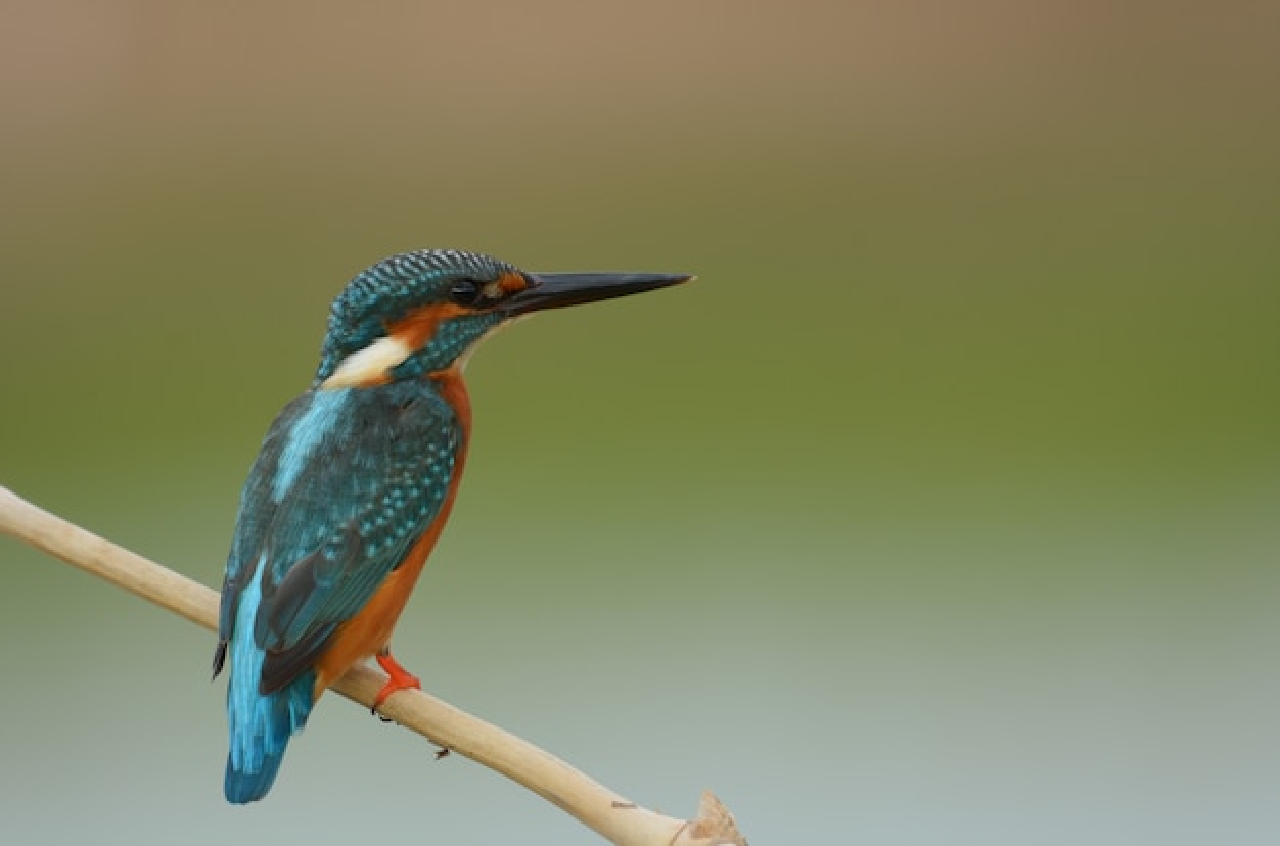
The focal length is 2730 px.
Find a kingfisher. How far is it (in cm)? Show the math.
Pixel: (360, 487)
Opposite edges: (225, 793), (479, 254)
Size in pixels = sqrt((479 - 225)^2 + (793 - 254)^2) = 596 px
Real size: about 12.2 cm
Distance = focal length * real size / size in pixels = 2730 * 12.2 / 596 = 55.9 cm
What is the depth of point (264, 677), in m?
0.52
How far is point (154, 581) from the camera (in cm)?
50.3
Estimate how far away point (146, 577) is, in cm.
50.2
